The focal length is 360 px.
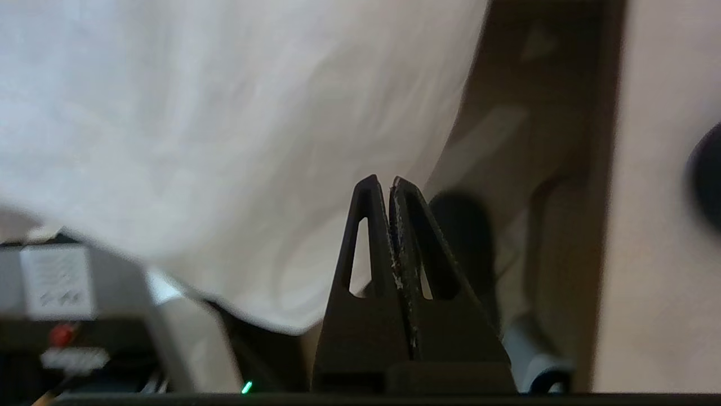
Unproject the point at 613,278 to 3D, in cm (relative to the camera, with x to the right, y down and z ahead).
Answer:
(11.6, 3.4, 16.6)

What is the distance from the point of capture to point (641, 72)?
0.494ft

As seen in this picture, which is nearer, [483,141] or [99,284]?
[99,284]

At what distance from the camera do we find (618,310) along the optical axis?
16.8 cm

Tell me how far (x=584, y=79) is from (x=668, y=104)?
51.0cm

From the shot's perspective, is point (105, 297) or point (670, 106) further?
point (105, 297)

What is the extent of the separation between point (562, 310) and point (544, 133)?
290mm

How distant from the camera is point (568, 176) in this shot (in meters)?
0.596

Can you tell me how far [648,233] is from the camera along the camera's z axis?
16.0 centimetres

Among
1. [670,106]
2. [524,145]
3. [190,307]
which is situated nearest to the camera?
[670,106]

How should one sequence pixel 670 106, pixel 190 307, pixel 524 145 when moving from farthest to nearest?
pixel 524 145 > pixel 190 307 > pixel 670 106

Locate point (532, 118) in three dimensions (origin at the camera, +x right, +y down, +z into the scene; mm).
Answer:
(281, -142, 594)

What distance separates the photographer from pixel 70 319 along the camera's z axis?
48.0cm

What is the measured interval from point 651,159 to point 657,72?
3.6 centimetres

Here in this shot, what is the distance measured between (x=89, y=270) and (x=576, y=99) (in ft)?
2.476

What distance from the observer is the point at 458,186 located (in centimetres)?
62.9

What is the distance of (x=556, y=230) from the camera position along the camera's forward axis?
1.570ft

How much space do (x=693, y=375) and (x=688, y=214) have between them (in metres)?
0.076

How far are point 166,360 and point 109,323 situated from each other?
92mm

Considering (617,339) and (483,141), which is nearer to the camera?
(617,339)

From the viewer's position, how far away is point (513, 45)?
0.591 meters

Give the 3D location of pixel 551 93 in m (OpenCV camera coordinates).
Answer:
(0.308, -0.181, 0.585)

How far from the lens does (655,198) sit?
157 mm
